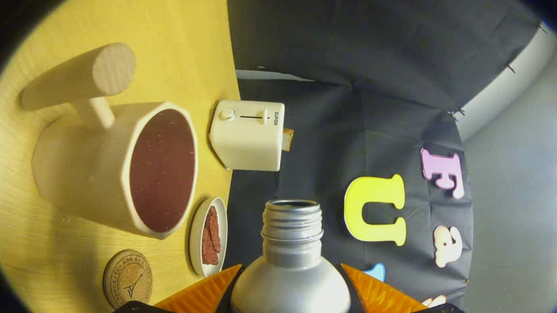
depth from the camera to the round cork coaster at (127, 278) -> ~15.1 centimetres.
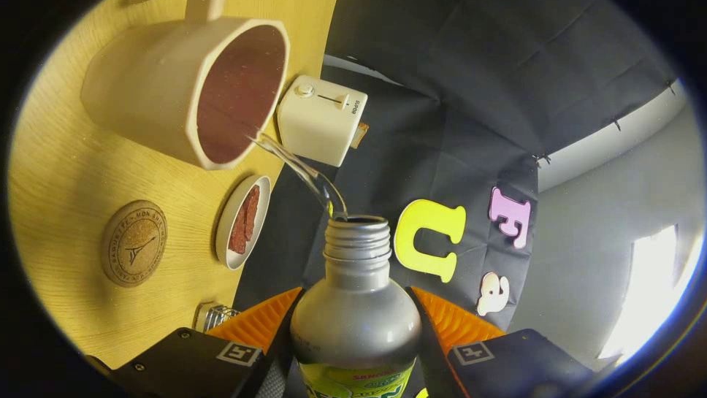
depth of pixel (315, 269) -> ~68.5 centimetres.
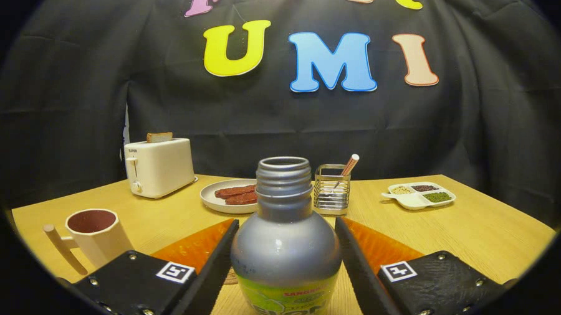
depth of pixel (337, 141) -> ~71.0 centimetres.
